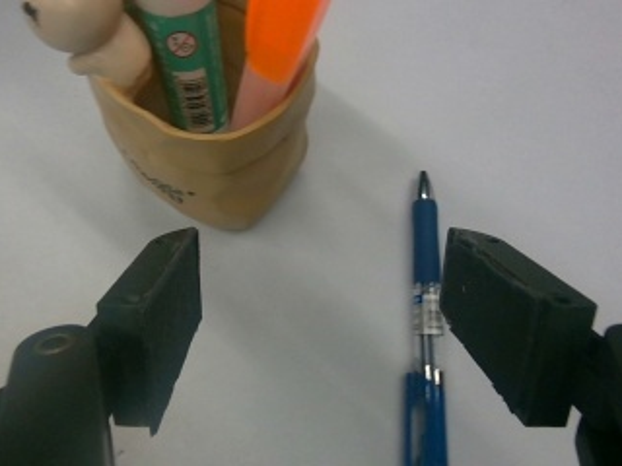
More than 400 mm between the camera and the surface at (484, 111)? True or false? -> false
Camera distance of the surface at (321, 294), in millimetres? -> 183 mm
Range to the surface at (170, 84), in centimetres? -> 15.1 cm
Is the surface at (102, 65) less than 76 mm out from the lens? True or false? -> false
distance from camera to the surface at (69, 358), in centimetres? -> 6.1 cm
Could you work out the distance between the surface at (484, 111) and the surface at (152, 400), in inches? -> 8.3 in
